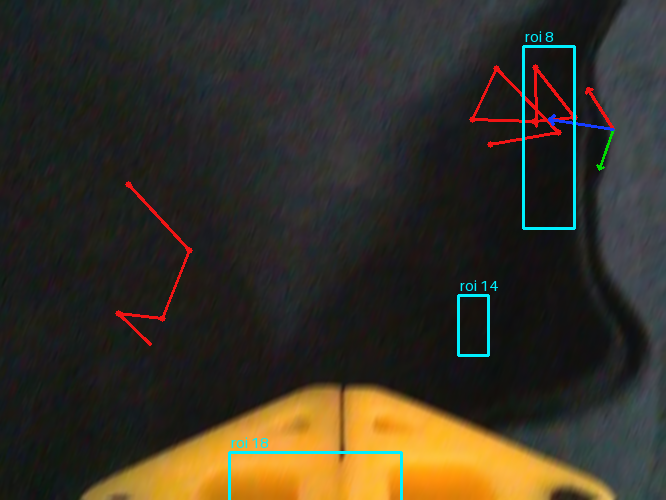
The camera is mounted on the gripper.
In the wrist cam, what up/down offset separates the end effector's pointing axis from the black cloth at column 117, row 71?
Up: 4.3 centimeters
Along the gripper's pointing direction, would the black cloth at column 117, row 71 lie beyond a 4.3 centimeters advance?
No
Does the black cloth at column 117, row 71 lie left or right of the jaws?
Left
